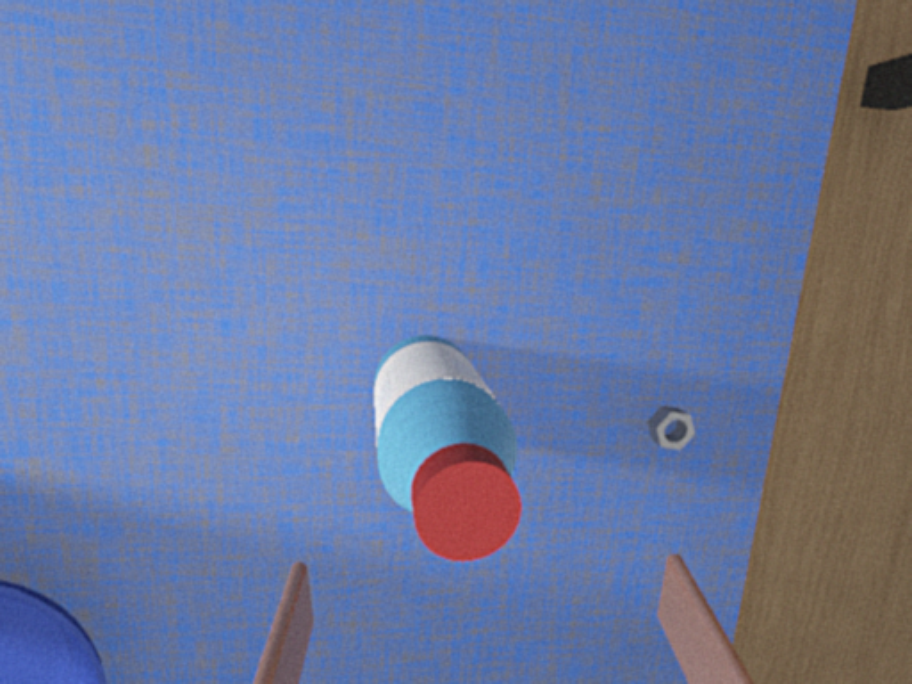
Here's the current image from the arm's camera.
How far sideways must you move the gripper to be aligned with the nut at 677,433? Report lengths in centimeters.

11.6 centimeters right.

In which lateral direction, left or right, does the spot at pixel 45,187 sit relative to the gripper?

Left.

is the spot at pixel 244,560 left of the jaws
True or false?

True.

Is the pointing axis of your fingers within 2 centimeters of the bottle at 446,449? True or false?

True.

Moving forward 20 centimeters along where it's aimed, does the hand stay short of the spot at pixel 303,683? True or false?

False.

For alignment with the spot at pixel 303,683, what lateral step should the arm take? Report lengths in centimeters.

8.4 centimeters left.

